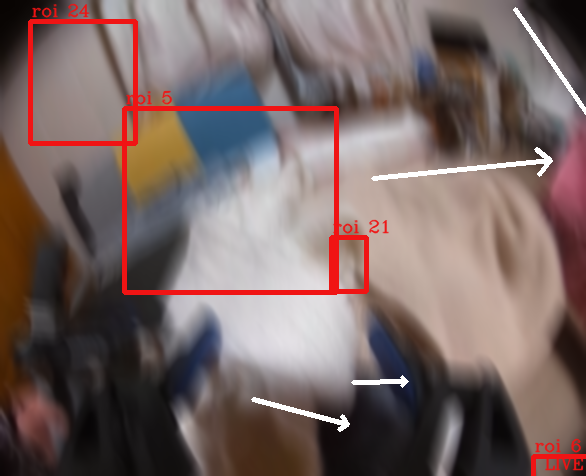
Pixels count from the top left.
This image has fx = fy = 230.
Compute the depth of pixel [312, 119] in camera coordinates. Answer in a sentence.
Its depth is about 1211 mm.
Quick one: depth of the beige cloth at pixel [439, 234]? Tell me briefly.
Approximately 163 mm.
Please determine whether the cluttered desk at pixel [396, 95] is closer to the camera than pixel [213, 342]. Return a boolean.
False
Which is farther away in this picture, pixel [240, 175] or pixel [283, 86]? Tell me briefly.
Pixel [283, 86].
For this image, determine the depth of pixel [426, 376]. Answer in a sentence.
Pixel [426, 376] sits about 61 mm away.
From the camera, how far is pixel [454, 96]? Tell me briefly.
Roughly 842 mm.
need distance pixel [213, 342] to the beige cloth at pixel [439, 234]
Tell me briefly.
Just about 187 mm.
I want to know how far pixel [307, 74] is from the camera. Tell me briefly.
Around 961 mm.
